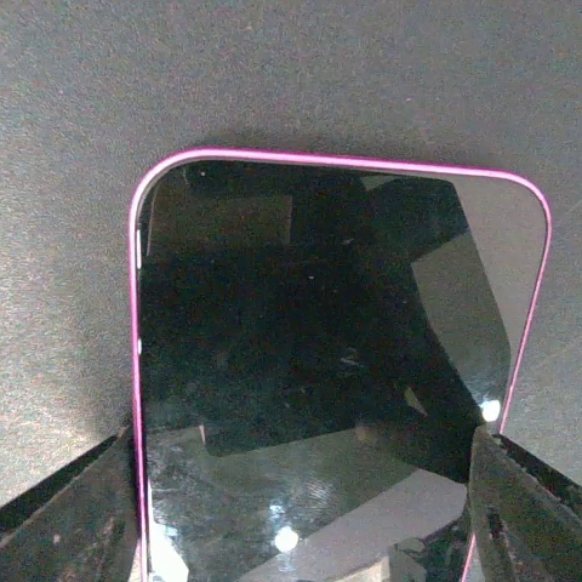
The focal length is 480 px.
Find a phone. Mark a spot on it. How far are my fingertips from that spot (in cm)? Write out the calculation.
Where the fingertips would meet: pixel (306, 459), depth: about 9.6 cm
Phone: pixel (332, 308), depth: about 8.4 cm
Forward = object depth - fingertip depth = 8.4 - 9.6 = -1.2 cm
Right of the fingertips: about 0.5 cm
Down from the fingertips: about -3.1 cm
Distance = sqrt(forward^2 + right^2 + down^2) = sqrt((-1.2)^2 + 0.5^2 + (-3.1)^2) = 3.4 cm
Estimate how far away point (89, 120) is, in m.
0.077
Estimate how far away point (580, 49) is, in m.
0.082
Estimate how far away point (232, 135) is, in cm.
8.0
